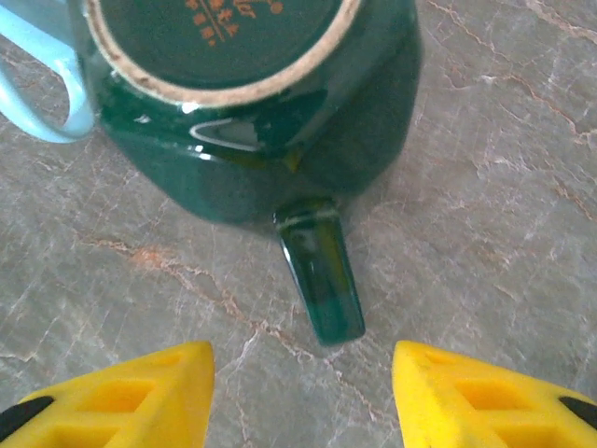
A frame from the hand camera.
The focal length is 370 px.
(1) Calculate the distance from the green mug at (270, 140) to pixel (26, 128). Answer in a sentence.
Solution: Measured in 3D, the distance from the green mug at (270, 140) to pixel (26, 128) is 5.3 in.
(2) How much distance lies between pixel (497, 134) and pixel (159, 217), point to point? Answer in a sentence.
Solution: The real-world distance between pixel (497, 134) and pixel (159, 217) is approximately 6.3 in.
(3) Say how much deeper pixel (472, 137) sits than pixel (43, 402). Answer in a sentence.
Solution: Pixel (472, 137) is more remote from the camera than pixel (43, 402) by 4.0 in.
(4) Am I right that pixel (159, 217) is closer to the camera than the green mug at (270, 140), or not?
Solution: No.
(5) Estimate how far pixel (447, 106) lies from pixel (328, 327) in the physical scene. Answer in a sentence.
Solution: The distance from pixel (328, 327) to pixel (447, 106) is 4.7 in.
(6) Which would the camera see as farther away: pixel (497, 134) or pixel (328, 327)? Answer in a sentence.
Solution: Between pixel (328, 327) and pixel (497, 134), the one that lies farther from the camera is pixel (497, 134).
(7) If I'm looking through this camera, how far away is pixel (26, 128)? Answer in a sentence.
Solution: The image puts pixel (26, 128) at a depth of 5.6 in.
(8) How long would a straight line from pixel (43, 402) to pixel (472, 137) be? Answer in a sentence.
Solution: Going straight from pixel (43, 402) to pixel (472, 137) covers 6.7 in.
